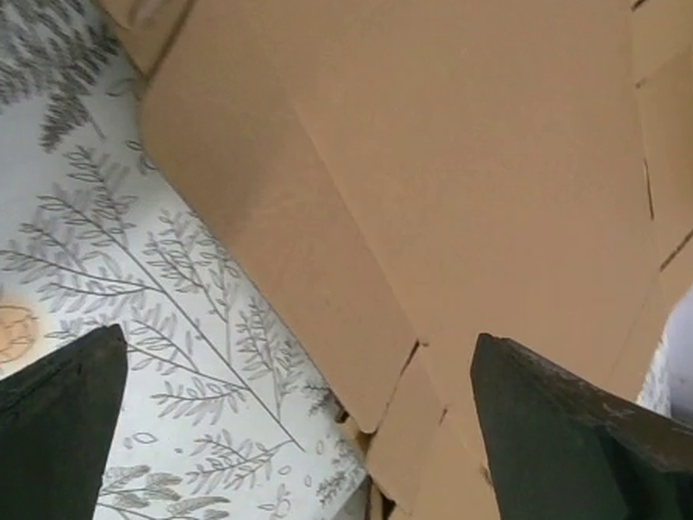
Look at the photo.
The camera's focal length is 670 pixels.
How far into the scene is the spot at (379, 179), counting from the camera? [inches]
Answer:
10.0 in.
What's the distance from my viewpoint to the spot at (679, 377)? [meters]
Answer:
0.745 m.
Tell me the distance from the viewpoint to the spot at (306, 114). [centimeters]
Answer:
21.6 cm.
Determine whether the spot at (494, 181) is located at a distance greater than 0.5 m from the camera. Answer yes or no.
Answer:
No.
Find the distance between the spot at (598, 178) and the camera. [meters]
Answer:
0.425 m.
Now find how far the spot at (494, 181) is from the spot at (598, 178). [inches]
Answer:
5.1 in.
